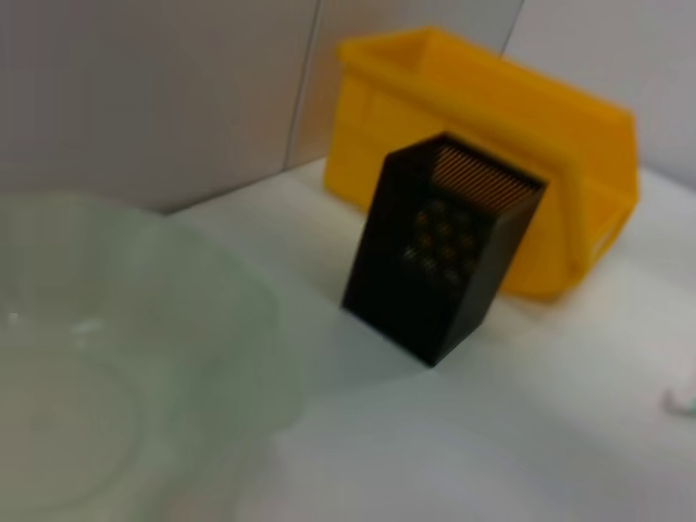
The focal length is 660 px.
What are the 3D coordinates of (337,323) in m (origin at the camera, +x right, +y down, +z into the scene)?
(-0.002, 0.037, 0.406)

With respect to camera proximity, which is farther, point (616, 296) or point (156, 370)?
point (616, 296)

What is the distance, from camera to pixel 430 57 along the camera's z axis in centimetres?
56.5

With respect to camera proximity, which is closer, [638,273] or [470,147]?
[470,147]

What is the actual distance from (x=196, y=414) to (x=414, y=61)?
365 millimetres

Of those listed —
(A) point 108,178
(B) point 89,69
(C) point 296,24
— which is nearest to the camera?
(B) point 89,69

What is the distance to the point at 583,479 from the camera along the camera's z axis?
0.351 m

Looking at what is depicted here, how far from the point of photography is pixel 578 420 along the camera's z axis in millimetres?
387

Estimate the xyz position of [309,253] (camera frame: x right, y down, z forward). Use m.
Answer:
(-0.022, -0.007, 0.459)

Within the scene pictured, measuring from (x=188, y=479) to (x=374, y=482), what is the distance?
87mm

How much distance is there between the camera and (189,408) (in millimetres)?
321

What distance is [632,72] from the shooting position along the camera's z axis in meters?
0.742

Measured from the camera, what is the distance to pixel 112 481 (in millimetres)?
285

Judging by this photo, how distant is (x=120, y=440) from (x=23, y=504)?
47mm

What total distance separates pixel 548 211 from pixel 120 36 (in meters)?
0.274

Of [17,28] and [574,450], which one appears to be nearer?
[17,28]

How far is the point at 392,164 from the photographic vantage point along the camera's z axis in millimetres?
360

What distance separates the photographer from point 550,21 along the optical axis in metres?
0.768

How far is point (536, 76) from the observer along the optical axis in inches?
20.64

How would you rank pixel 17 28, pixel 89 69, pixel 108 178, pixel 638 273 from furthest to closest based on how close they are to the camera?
pixel 638 273 → pixel 108 178 → pixel 89 69 → pixel 17 28

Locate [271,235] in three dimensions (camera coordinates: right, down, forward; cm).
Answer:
(-4.9, -2.0, 46.5)

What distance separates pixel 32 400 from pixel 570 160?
1.048 ft

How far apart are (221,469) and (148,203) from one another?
0.209 metres
